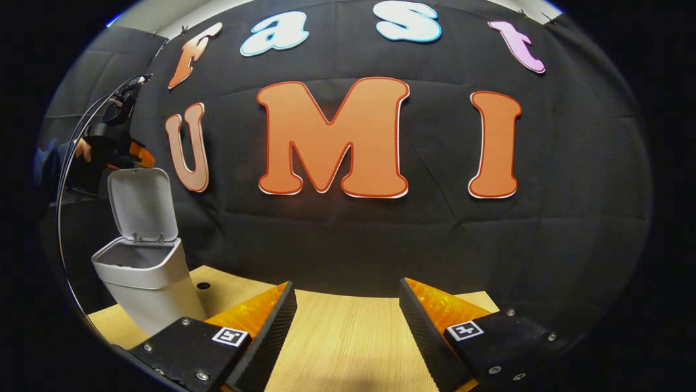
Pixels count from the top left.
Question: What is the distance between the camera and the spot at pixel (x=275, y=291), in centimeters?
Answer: 12.6

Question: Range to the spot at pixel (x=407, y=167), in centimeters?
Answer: 42.4

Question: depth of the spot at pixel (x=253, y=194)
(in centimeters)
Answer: 50.0

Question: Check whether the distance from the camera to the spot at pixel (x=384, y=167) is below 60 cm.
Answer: Yes

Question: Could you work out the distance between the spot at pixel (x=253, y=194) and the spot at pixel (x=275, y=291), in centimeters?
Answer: 42.8

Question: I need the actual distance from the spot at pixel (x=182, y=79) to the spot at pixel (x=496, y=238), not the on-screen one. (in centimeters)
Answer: 115.2

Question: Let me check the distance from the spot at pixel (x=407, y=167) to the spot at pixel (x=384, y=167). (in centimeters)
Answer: 4.8

